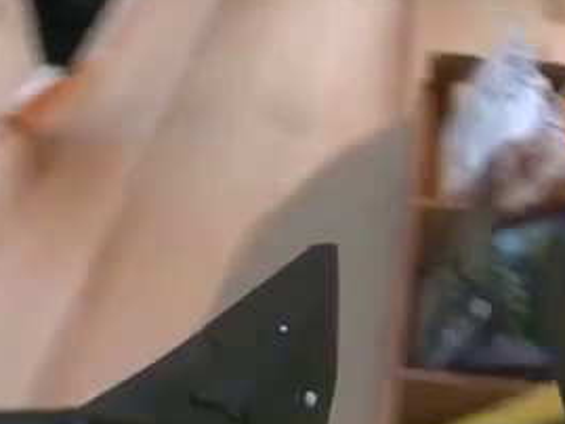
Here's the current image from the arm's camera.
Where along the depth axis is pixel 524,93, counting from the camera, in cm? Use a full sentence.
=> The camera is separated from pixel 524,93 by 25.4cm.
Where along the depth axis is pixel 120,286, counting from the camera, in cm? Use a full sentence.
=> The camera is separated from pixel 120,286 by 31.8cm.
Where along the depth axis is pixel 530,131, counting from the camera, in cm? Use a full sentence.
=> The camera is separated from pixel 530,131 by 24.6cm.
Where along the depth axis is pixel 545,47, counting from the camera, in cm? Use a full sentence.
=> The camera is separated from pixel 545,47 by 42.1cm.
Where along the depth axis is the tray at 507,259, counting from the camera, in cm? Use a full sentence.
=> The camera is separated from the tray at 507,259 by 23.6cm.
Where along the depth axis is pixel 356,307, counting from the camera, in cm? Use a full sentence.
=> The camera is separated from pixel 356,307 by 29.8cm.
